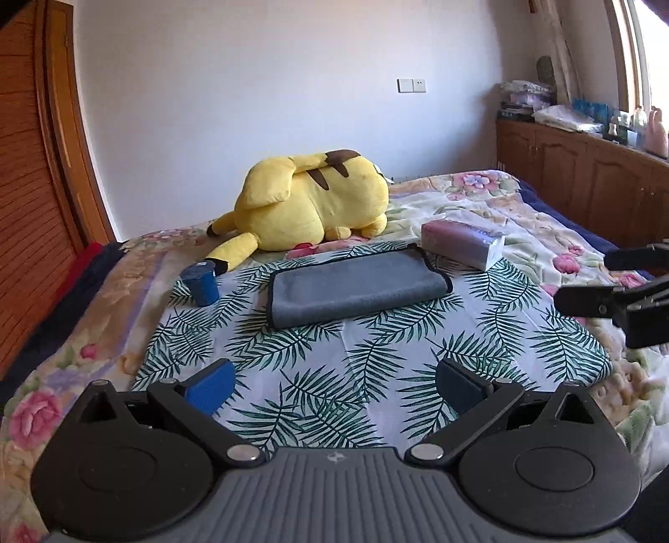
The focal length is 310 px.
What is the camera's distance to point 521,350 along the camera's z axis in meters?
0.362

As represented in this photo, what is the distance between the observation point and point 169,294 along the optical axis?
2.000 feet

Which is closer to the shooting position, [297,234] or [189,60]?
[297,234]

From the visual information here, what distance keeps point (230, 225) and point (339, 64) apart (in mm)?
1203

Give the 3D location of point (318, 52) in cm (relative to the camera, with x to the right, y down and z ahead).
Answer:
(-10.7, -126.0, 130.4)

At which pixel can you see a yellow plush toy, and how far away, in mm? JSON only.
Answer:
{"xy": [309, 200], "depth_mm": 710}

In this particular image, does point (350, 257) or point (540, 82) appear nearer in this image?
point (350, 257)

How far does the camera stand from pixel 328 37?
49.61 inches

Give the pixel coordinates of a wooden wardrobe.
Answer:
[33, 188]

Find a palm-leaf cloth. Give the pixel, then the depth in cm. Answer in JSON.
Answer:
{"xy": [368, 368], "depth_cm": 37.9}

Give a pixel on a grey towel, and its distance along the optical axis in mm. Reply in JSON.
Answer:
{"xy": [356, 286], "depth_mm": 508}

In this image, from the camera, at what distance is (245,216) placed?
0.688 m

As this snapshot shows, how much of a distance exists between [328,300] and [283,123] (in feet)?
4.578

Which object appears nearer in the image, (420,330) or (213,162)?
(420,330)

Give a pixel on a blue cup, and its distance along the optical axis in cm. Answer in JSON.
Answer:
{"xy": [202, 282], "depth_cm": 51.3}

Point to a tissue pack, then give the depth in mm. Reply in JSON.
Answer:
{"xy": [462, 242], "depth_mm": 549}

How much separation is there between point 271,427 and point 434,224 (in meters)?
0.476

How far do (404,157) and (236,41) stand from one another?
46.30 inches

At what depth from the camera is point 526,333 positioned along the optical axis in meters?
0.386

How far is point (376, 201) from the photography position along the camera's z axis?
733 millimetres

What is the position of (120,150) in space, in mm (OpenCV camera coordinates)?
(-1279, -817, 1356)

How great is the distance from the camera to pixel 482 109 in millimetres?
1554

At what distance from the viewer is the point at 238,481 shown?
5.0 cm
